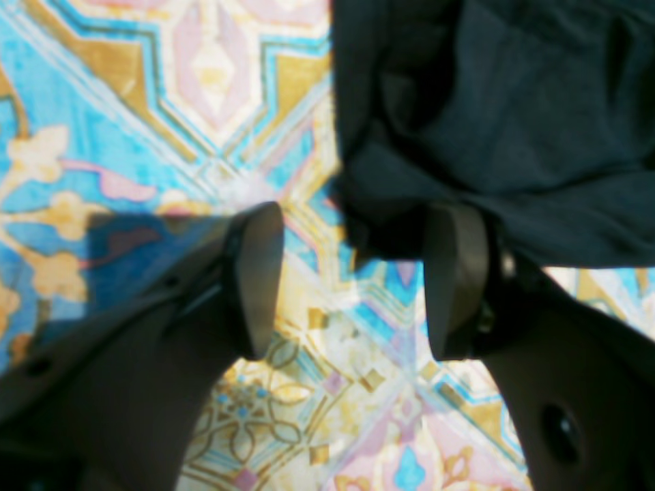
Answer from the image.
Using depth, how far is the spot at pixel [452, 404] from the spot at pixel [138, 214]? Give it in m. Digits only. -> 0.130
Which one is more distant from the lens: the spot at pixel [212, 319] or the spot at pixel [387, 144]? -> spot at pixel [387, 144]
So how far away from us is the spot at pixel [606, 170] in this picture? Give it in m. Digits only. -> 0.129
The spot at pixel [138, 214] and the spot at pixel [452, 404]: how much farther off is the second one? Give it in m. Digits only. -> 0.030
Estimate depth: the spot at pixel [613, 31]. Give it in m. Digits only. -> 0.129
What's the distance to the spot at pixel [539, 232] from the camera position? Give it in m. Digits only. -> 0.122
